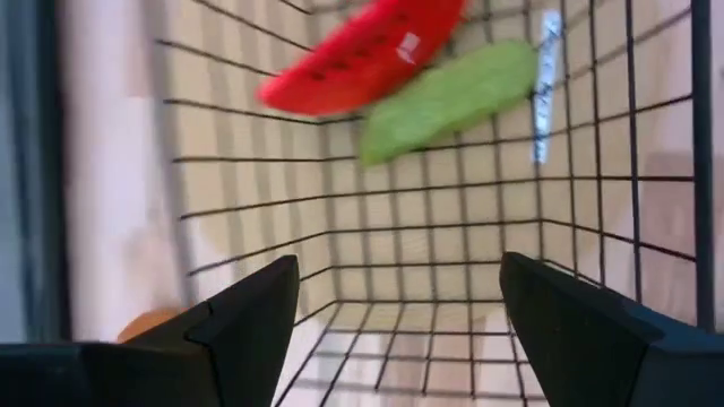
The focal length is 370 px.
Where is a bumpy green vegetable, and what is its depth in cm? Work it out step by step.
Pixel: (473, 88)
Edges: (362, 138), (535, 59)
Size in pixels = √((535 − 362)² + (138 − 59)²) = 190 px
Actual size ≈ 11.5 cm
Depth = focal length × actual size ÷ size in pixels = 370 × 11.5 ÷ 190 = 22.4 cm
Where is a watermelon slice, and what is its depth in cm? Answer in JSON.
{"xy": [373, 54], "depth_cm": 22.4}
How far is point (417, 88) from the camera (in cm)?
22.5
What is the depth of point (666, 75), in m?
0.23
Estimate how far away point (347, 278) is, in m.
0.29
